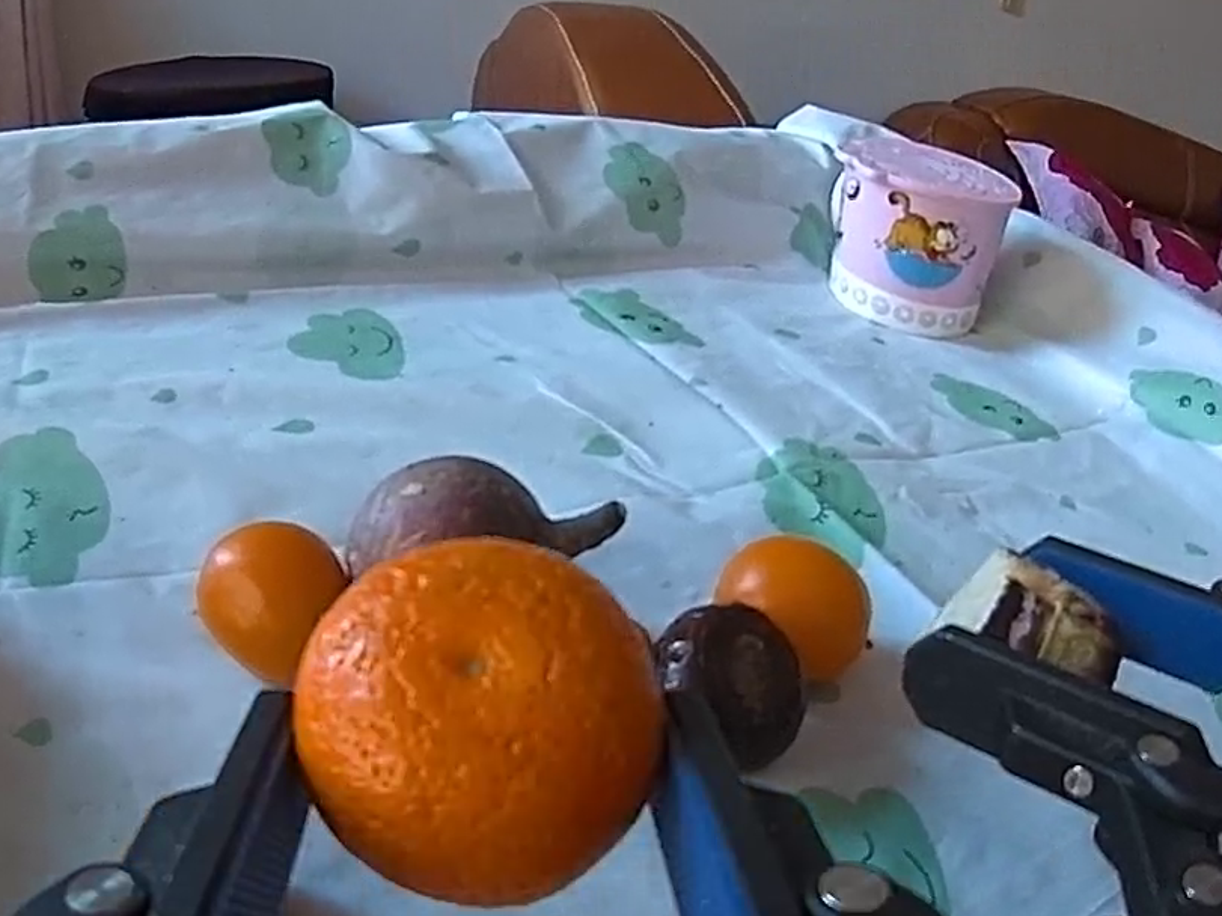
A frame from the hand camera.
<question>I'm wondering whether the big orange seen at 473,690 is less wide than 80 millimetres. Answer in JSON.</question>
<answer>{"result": true}</answer>
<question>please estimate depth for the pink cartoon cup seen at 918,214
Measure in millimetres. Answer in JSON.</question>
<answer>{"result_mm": 398}</answer>
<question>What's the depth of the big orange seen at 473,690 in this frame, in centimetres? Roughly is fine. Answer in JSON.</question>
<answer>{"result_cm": 10}</answer>
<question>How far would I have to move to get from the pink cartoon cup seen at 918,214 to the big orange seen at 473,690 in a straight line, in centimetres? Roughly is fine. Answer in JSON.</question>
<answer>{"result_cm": 40}</answer>
